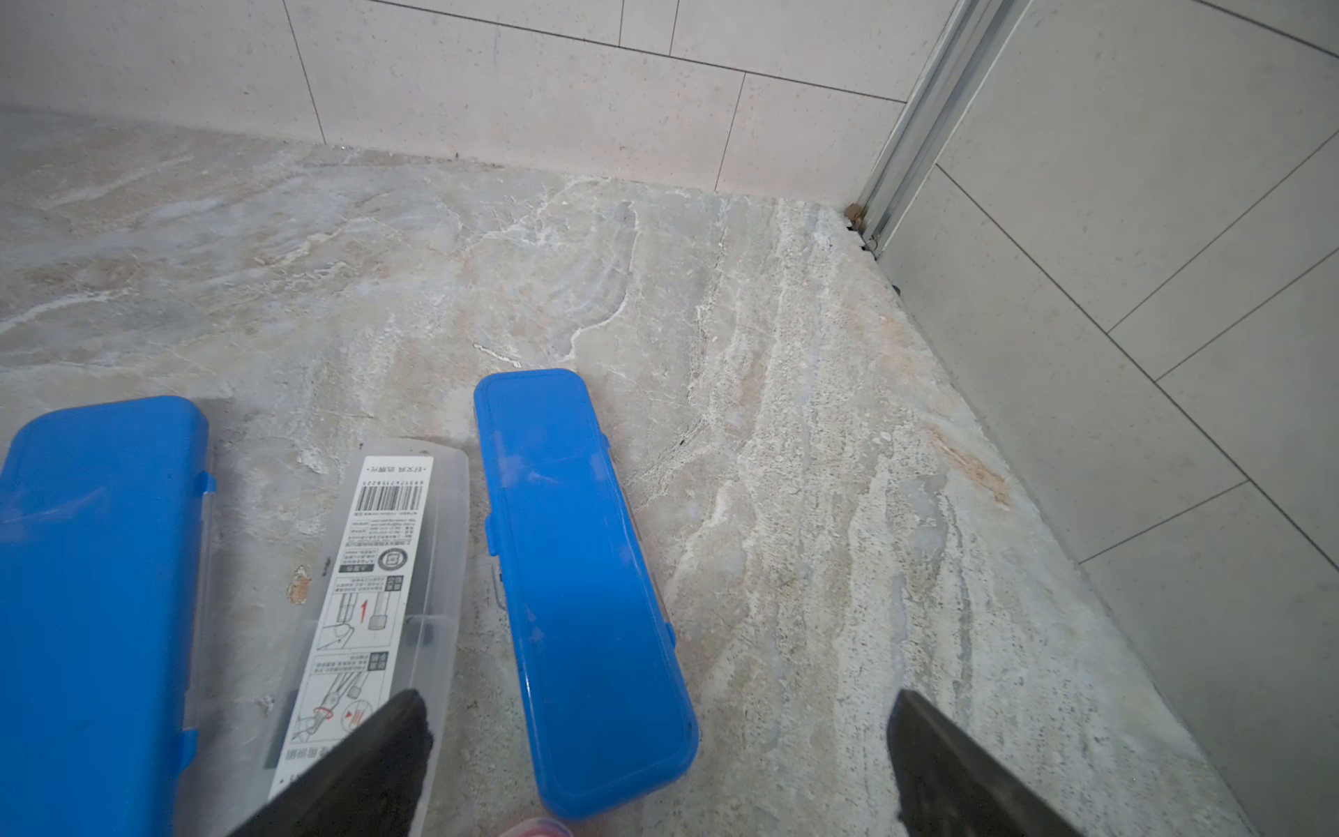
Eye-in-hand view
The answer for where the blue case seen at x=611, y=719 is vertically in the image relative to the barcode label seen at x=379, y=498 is down.
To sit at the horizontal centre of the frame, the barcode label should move right.
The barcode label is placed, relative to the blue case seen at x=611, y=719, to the left in this shot.
